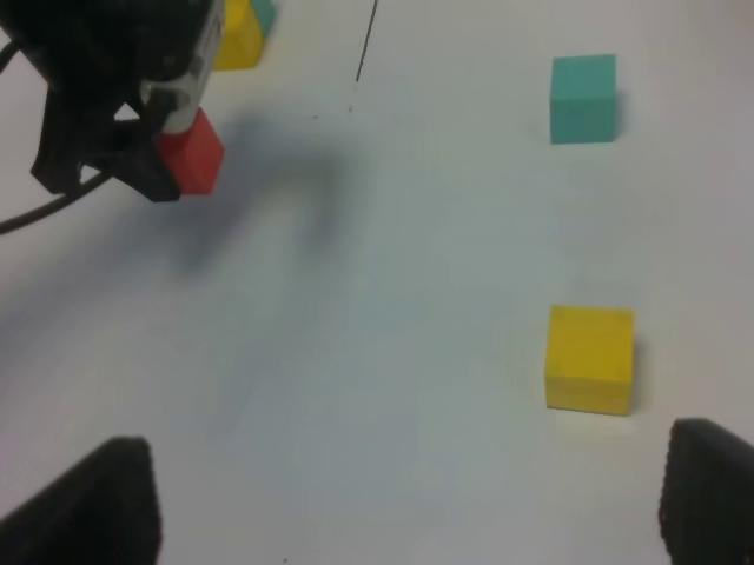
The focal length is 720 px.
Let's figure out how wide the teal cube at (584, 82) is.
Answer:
That'd be about 0.040 metres.
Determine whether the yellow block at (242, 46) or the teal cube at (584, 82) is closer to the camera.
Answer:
Closer: the teal cube
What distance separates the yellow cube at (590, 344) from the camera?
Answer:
It's roughly 0.355 metres from the lens.
